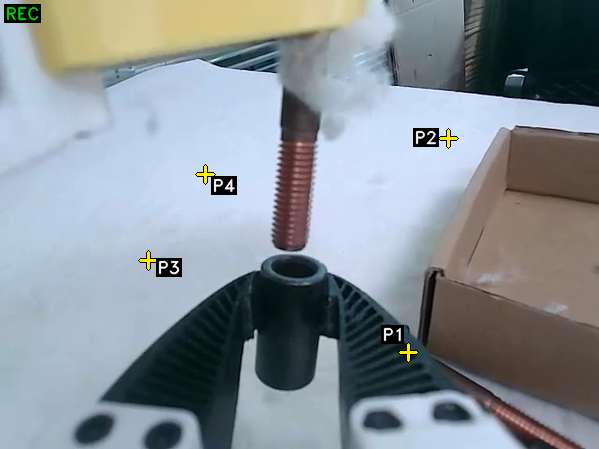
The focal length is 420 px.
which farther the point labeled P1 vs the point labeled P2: point labeled P2
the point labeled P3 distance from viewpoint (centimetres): 24.9
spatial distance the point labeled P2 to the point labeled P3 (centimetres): 25.5
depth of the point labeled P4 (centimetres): 34.0
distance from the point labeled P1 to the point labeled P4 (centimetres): 27.8
